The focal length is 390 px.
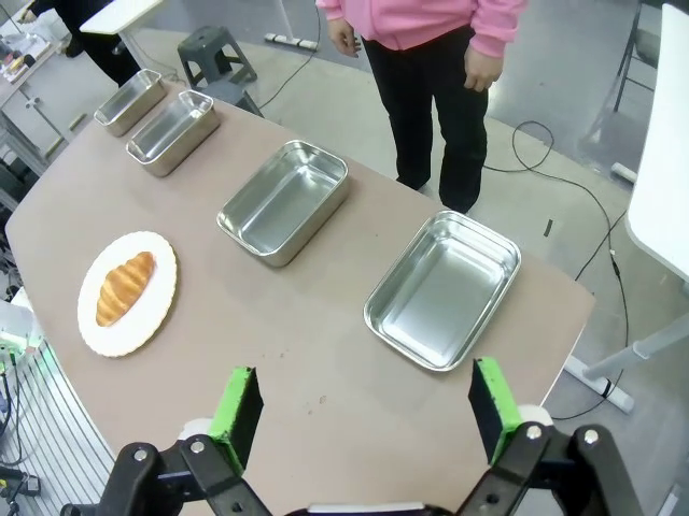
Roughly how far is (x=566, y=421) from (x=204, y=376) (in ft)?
3.777

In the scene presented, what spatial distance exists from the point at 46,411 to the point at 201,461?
89.5cm

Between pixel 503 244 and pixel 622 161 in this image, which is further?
pixel 622 161

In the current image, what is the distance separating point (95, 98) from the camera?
7.685 ft

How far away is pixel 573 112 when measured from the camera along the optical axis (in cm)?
163.3

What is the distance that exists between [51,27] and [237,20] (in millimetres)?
1853

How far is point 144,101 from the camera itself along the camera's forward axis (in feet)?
2.551

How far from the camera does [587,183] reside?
1444mm

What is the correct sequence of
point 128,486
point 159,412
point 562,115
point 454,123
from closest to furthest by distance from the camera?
point 128,486 < point 159,412 < point 454,123 < point 562,115

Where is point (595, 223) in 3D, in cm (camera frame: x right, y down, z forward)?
(102.0, -17.4, 135.1)

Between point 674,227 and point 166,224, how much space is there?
2.752 feet

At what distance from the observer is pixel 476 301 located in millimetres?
466

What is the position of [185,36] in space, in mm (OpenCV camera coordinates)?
(-1323, -1908, 2648)

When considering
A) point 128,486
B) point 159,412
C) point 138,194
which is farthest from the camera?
point 138,194

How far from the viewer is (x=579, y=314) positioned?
433mm

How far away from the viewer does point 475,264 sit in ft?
1.598

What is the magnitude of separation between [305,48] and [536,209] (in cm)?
175.5

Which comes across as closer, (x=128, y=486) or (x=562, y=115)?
(x=128, y=486)

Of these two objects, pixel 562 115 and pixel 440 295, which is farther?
pixel 562 115

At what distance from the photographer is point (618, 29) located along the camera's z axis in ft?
6.078

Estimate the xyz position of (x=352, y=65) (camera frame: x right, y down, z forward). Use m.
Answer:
(0.043, -1.174, 2.071)

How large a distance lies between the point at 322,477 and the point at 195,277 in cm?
34.2

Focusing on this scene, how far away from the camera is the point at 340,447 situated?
1.376 ft
